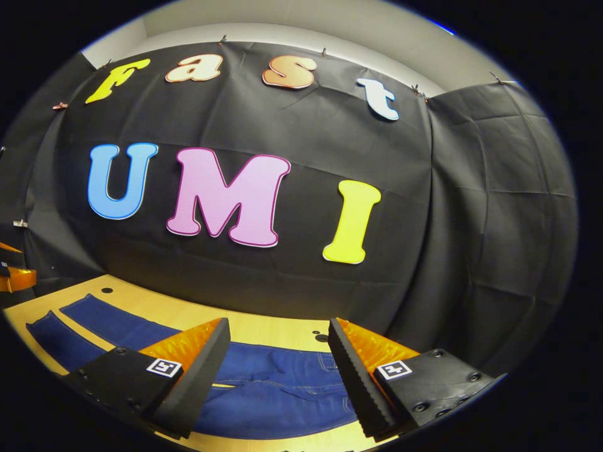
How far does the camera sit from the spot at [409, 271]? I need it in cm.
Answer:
74.4cm.
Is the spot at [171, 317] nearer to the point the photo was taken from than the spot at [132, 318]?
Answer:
No.
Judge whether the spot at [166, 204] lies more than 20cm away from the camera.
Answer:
Yes.
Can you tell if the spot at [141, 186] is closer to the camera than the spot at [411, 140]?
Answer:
Yes.
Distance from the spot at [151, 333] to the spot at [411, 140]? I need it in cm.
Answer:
114.5cm.
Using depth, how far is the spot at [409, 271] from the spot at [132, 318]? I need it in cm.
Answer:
100.4cm.
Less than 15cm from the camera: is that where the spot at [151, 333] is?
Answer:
No.
